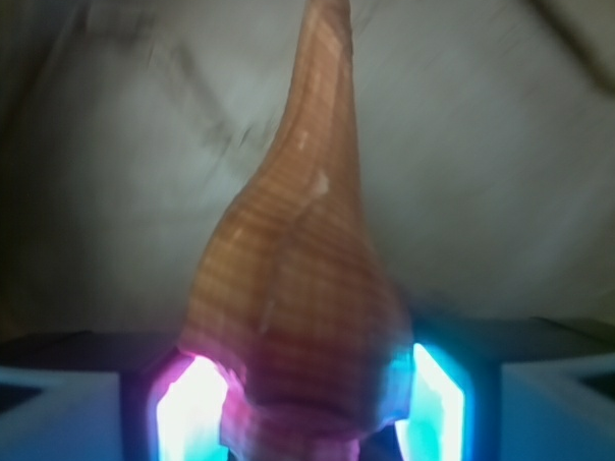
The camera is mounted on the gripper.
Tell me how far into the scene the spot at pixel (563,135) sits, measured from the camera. 107 millimetres
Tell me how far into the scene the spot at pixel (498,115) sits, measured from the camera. 110 millimetres
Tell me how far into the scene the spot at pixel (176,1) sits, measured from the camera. 107 millimetres
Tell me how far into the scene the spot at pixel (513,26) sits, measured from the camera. 108 millimetres
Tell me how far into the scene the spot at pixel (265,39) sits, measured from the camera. 108 millimetres
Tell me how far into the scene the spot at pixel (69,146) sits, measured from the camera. 105 millimetres
